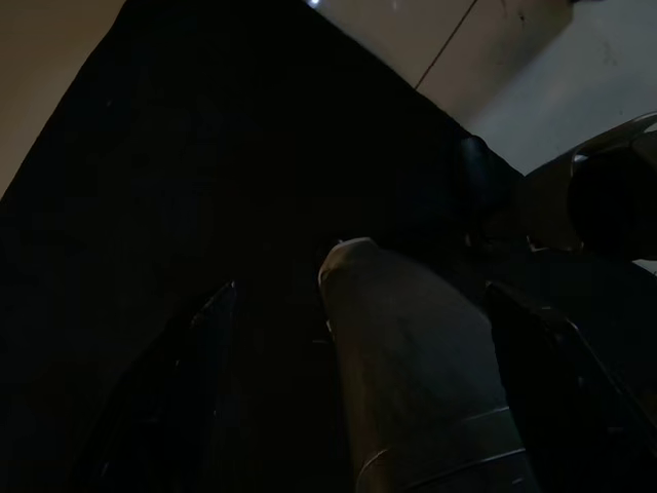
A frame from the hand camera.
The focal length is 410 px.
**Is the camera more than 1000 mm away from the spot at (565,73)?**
no

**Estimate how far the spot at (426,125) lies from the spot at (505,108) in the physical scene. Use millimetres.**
116 mm

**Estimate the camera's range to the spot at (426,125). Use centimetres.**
63.2 cm

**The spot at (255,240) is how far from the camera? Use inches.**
23.9 in

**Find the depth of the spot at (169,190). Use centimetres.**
59.0 cm

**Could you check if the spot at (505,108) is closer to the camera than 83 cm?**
yes

